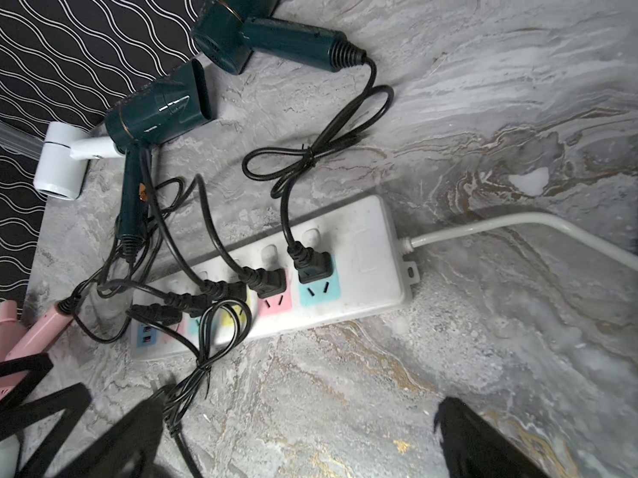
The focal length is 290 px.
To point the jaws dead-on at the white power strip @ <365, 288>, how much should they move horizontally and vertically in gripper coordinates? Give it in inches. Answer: right: 1.5; down: 0.9
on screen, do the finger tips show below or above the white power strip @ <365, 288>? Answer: below
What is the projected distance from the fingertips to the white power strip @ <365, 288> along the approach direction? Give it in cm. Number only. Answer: 10.9
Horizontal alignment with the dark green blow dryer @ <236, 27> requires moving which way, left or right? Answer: left
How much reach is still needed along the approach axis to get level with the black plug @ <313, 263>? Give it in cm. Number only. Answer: 12.0
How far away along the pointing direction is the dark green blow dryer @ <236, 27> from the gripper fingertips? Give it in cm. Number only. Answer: 33.9
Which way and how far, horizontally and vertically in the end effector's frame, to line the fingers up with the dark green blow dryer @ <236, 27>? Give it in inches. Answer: left: 3.3; up: 6.1
